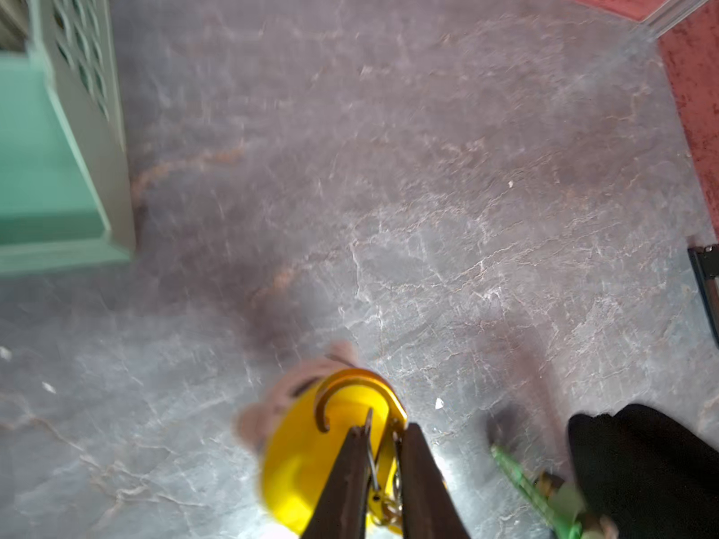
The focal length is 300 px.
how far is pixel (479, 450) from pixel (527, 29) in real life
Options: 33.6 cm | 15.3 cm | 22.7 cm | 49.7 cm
49.7 cm
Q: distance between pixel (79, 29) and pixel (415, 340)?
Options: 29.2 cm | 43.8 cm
29.2 cm
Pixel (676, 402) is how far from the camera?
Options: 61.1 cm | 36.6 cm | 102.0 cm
36.6 cm
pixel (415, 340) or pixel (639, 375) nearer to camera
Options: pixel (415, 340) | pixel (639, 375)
pixel (415, 340)
